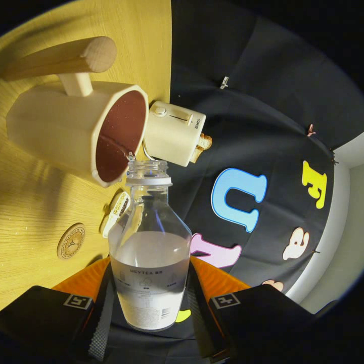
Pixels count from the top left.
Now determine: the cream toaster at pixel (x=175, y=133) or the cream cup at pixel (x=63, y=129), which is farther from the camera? The cream toaster
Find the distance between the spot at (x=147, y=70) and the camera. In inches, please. 13 inches
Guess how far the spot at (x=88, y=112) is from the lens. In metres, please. 0.06 metres
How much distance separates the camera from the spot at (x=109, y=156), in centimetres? 12 centimetres
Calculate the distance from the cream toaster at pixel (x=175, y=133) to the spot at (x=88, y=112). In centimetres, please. 37 centimetres
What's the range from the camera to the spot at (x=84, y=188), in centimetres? 26 centimetres
